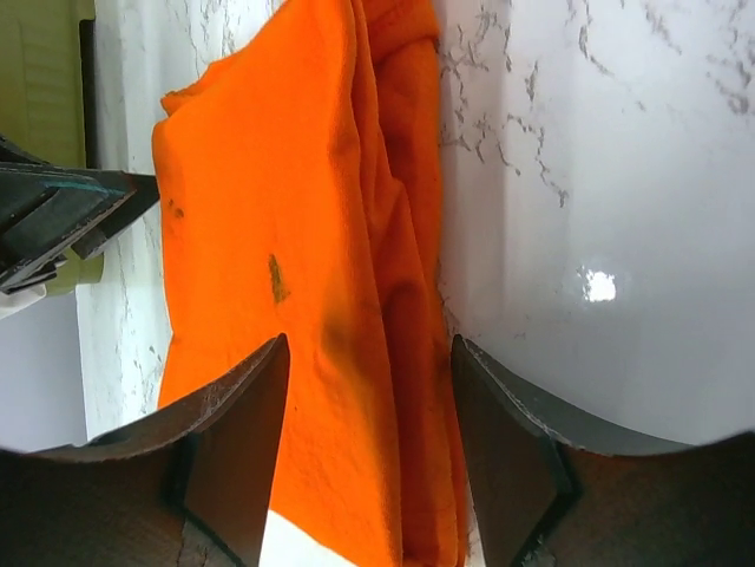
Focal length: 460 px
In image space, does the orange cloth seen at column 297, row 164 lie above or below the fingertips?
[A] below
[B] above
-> [B]
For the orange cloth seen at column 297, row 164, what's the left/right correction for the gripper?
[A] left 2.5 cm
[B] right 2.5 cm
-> [A]
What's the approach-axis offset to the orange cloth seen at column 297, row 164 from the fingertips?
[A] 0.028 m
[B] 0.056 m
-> [B]
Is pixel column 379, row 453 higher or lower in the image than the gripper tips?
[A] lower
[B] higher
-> [A]
